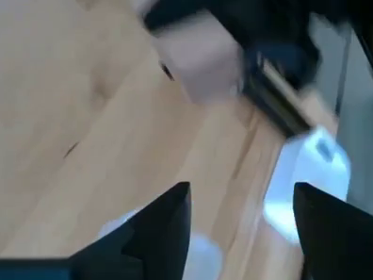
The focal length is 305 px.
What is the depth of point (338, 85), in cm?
291.9
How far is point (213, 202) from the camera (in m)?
0.500
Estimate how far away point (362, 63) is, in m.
3.451
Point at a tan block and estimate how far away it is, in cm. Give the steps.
Location: (202, 63)
Edge pixels: (186, 19), (219, 99)
Size in the image = sqrt((219 - 186)^2 + (99 - 19)^2) = 87 px
Real size: about 4.2 cm
Distance = focal length * real size / size in the image = 305 * 4.2 / 87 = 14.7 cm
